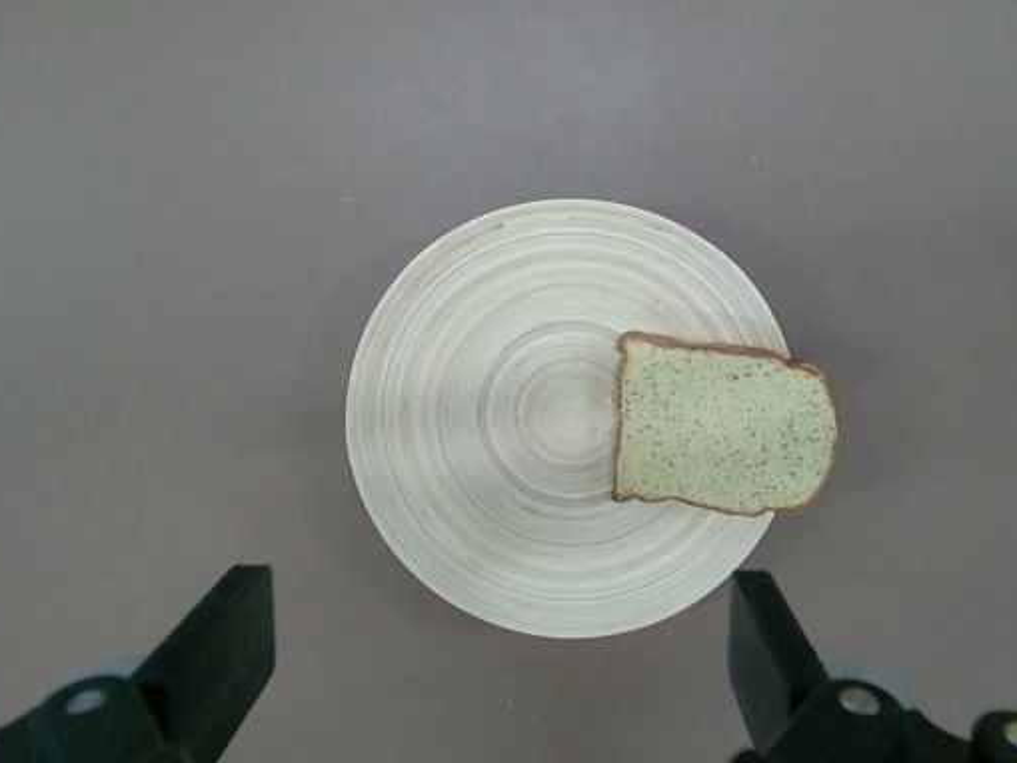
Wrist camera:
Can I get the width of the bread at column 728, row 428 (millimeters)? 136 millimeters
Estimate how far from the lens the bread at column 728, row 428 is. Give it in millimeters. 504 millimeters
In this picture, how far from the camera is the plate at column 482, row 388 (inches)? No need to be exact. 21 inches
